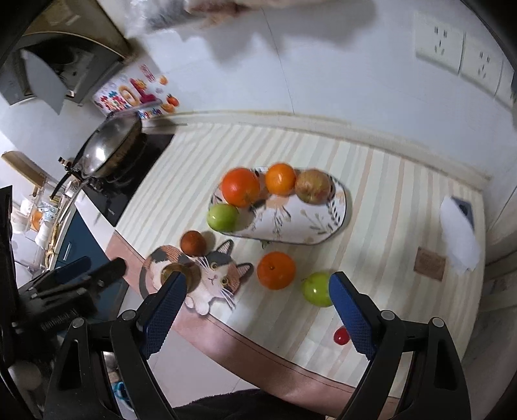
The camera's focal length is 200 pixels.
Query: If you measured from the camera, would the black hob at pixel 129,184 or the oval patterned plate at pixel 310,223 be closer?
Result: oval patterned plate
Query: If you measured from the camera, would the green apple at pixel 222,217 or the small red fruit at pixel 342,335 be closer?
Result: small red fruit
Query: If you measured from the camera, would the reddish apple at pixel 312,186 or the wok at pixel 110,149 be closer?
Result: reddish apple
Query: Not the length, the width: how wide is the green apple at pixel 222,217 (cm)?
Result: 6.0
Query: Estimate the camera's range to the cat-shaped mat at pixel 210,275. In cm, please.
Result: 37.7
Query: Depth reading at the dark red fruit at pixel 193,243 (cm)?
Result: 36.5
